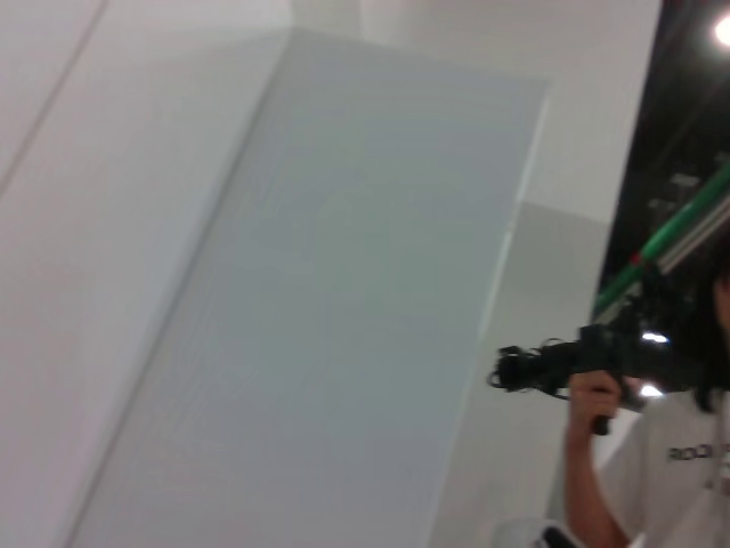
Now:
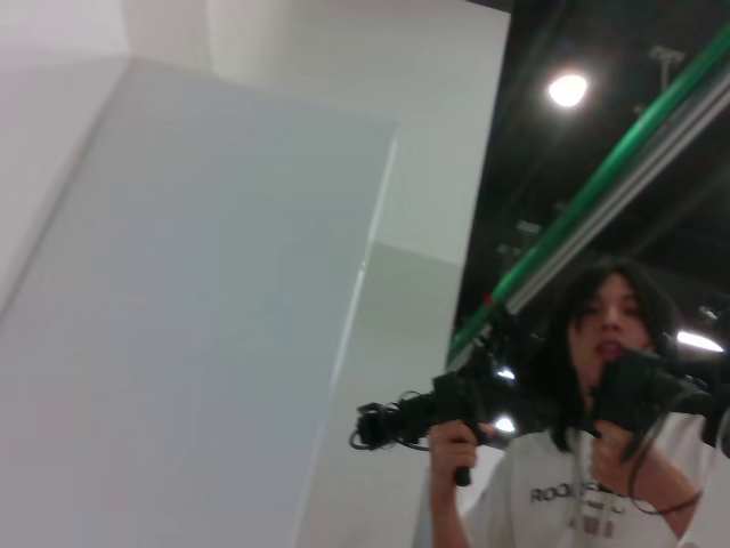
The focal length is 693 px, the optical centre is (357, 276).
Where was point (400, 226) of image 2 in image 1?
[545, 183]
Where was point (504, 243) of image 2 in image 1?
[657, 198]
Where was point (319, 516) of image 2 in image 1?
[459, 464]
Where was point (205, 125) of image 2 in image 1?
[361, 94]
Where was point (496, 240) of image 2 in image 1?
[648, 194]
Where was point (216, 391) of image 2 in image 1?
[372, 341]
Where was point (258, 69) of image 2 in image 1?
[403, 28]
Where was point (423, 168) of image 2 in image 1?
[571, 122]
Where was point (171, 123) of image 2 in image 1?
[330, 94]
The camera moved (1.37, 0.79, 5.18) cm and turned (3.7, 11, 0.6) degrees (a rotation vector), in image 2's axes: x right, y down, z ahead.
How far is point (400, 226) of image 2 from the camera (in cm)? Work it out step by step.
In image 1: (545, 183)
Lens distortion: small
With the camera's turn undone = (545, 183) rotated by (-3.7, -11, -0.6) degrees = (406, 229)
Shift in x = 406 - 400 = 6 px, too small to triangulate
Depth ≈ 169.9 cm
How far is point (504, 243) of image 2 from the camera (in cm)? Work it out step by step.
In image 1: (657, 198)
Lens distortion: small
With the camera's turn undone = (657, 198) rotated by (-3.7, -11, -0.6) degrees = (508, 244)
Shift in x = 508 - 504 = 4 px, too small to triangulate
Depth ≈ 414.3 cm
